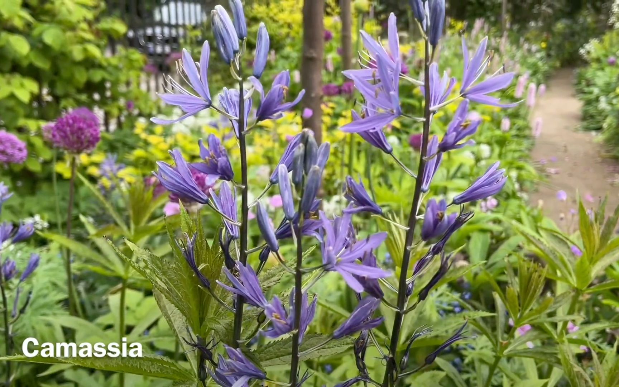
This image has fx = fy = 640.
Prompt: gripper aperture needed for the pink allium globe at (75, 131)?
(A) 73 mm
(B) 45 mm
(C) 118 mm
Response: (A)

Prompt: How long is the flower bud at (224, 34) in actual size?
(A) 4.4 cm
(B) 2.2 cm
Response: (A)

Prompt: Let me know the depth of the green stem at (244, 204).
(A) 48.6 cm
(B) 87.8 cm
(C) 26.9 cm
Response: (A)

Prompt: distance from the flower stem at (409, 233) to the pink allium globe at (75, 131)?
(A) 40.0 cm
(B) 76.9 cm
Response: (B)

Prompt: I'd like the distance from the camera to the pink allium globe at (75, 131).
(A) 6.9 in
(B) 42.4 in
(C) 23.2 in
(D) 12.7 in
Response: (B)

